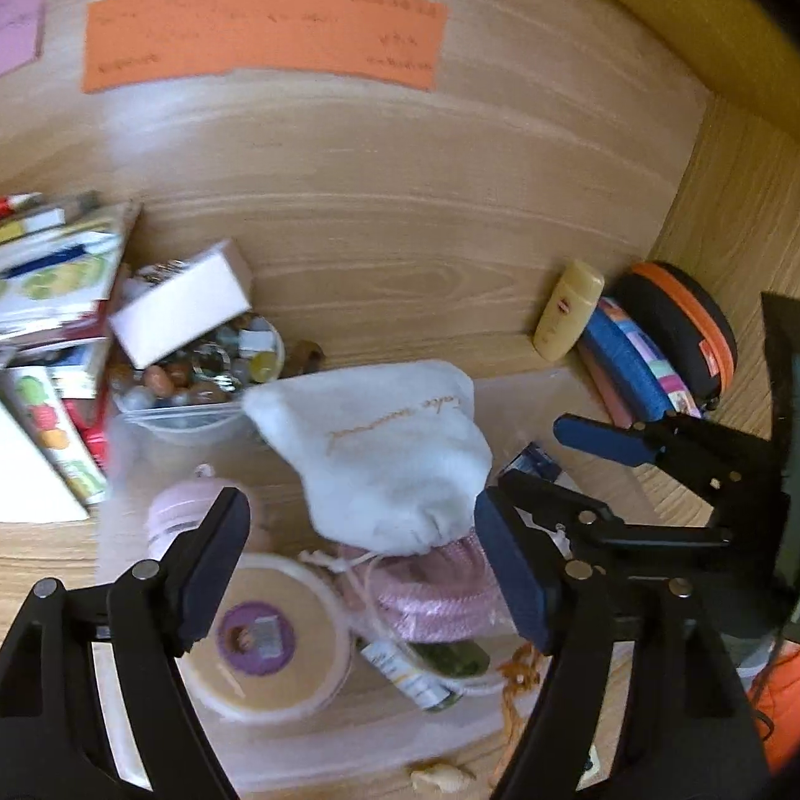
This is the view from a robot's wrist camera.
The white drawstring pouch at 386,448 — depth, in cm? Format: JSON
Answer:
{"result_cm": 14.0}
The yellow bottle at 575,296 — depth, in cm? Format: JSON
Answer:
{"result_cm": 29.5}
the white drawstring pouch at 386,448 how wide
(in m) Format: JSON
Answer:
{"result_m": 0.077}
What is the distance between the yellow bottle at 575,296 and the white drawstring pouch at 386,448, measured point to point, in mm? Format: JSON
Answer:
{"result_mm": 260}
